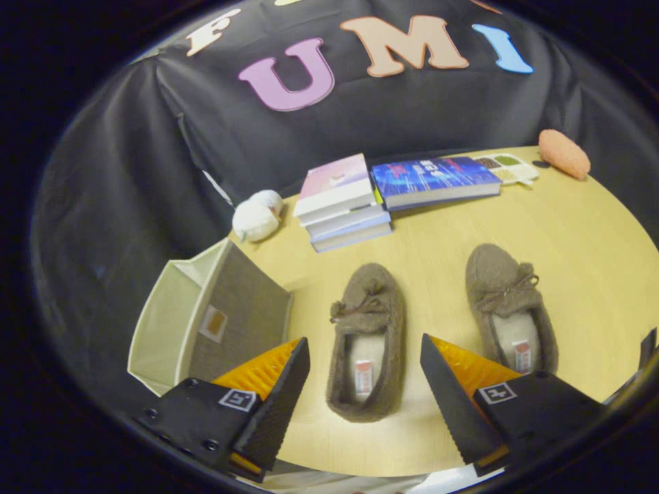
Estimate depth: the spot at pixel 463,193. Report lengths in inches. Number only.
15.3
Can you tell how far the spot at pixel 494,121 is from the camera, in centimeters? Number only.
51.9
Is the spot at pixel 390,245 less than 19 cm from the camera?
no
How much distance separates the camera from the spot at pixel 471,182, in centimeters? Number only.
37.6
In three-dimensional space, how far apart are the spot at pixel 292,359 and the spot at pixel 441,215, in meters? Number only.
0.417
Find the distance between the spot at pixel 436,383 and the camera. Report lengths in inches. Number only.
3.6
